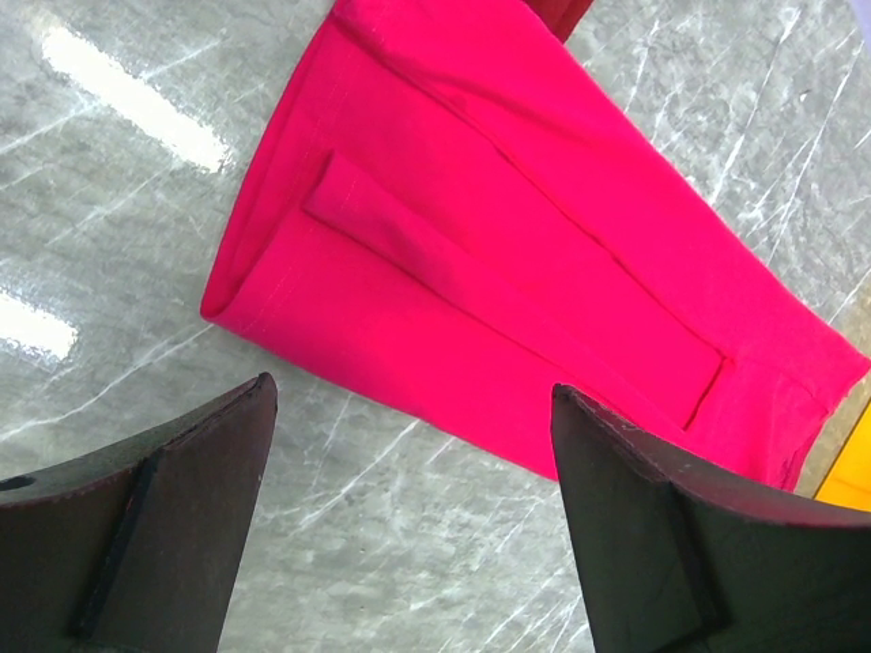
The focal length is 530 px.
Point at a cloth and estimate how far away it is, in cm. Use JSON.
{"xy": [457, 238], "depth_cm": 31.8}
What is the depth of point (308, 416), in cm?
30.2
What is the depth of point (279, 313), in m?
0.274
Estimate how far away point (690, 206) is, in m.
0.405
